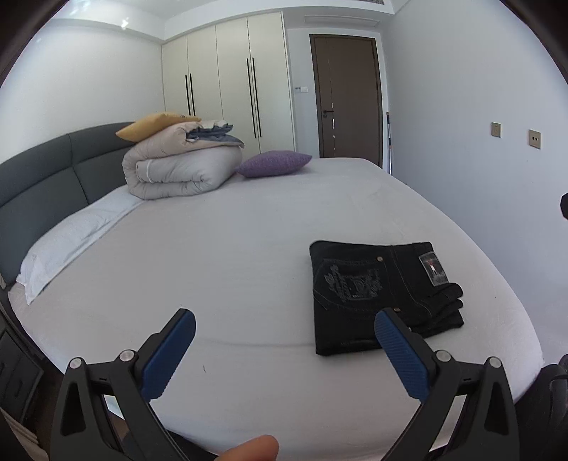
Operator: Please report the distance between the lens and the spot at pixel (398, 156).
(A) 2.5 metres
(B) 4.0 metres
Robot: A
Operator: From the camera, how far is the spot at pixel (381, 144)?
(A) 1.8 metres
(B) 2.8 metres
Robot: B
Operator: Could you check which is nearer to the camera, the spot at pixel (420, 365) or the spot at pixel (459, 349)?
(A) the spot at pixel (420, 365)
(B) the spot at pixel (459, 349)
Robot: A
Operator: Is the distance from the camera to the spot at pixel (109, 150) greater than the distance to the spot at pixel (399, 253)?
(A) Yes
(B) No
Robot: A
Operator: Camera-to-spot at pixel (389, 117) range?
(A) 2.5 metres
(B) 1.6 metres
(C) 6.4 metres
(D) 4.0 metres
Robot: A
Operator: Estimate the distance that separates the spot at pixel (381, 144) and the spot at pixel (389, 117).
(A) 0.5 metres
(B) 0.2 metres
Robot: A
